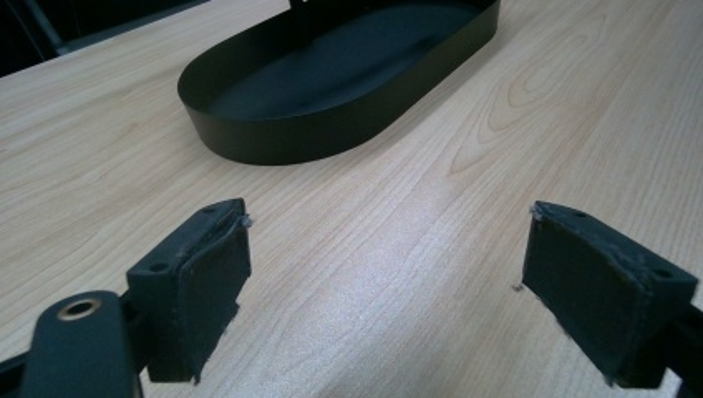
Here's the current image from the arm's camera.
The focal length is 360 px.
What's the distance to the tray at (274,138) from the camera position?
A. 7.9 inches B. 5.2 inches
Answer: A
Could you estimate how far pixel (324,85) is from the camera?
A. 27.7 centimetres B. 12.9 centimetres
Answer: A
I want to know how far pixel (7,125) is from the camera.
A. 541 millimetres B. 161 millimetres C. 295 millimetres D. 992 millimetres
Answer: C
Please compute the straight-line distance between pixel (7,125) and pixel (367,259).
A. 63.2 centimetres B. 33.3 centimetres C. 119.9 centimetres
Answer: B
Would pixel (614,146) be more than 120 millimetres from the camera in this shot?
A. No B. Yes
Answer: B
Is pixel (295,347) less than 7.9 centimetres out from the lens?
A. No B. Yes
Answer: A
